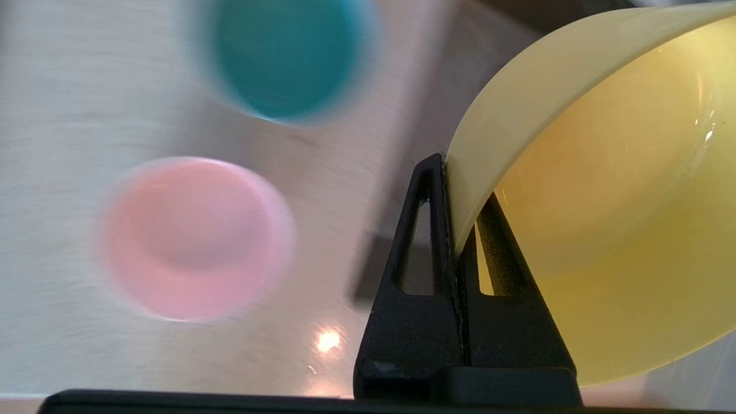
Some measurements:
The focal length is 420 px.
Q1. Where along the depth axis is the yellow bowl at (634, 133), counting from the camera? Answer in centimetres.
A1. 15.3

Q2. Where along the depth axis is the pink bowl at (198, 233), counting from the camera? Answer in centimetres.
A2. 32.2

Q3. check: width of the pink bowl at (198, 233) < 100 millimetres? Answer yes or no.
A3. No

